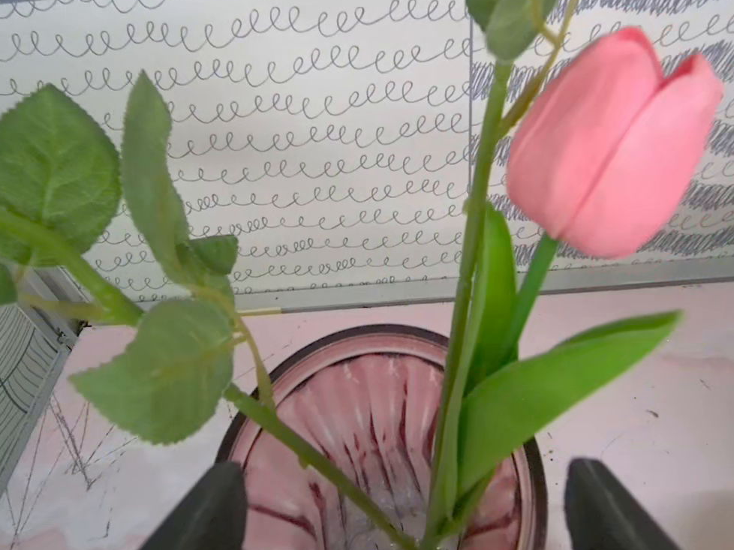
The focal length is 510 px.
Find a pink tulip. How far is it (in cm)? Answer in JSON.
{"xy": [606, 149], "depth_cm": 9.4}
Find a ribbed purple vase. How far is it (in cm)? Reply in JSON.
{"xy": [356, 390], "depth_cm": 18.3}
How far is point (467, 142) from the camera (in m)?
0.388
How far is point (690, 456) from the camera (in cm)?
34.5
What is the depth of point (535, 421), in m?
0.136
